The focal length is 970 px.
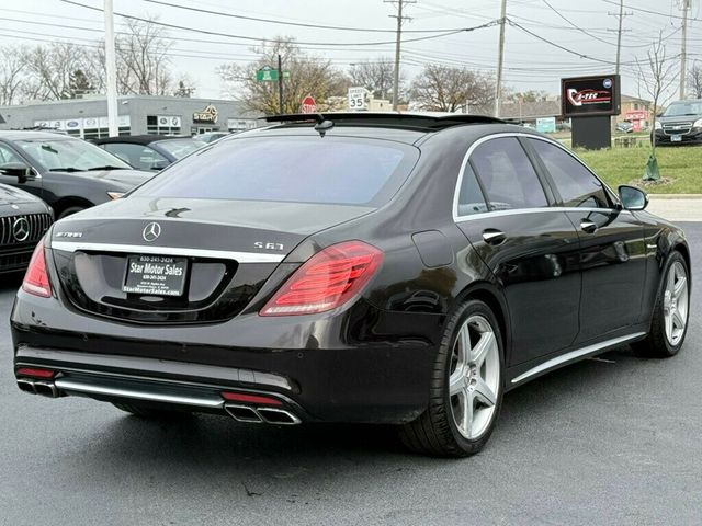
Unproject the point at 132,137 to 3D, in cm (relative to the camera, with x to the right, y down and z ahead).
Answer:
(-385, -221, 1706)

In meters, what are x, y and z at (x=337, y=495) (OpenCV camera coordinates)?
(-0.06, 0.97, 4.02)

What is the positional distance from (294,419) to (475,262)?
3.93 feet

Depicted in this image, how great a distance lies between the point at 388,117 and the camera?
513 cm

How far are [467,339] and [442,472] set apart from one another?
2.02 feet

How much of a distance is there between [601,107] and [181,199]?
30.0 metres

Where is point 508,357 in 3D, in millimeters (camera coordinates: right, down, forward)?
(776, 468, 4785)

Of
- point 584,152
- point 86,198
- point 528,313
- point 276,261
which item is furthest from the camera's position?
point 584,152

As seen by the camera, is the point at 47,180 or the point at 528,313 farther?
the point at 47,180

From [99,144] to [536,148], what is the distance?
13.3 m

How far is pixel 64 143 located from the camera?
12.9m

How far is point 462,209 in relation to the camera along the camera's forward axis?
462cm

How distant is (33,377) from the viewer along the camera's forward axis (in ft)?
13.8

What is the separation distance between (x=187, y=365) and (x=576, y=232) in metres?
2.54

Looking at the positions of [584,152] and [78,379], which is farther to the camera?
[584,152]

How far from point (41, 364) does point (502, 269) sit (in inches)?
85.0

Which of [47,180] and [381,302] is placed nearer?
[381,302]

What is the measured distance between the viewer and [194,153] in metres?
5.38

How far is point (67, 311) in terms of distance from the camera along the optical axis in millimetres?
4129

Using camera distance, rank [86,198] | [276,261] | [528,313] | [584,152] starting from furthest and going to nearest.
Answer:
[584,152] > [86,198] > [528,313] > [276,261]

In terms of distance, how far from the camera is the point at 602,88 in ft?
107

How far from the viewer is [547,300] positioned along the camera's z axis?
16.5 ft

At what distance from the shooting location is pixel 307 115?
533 cm
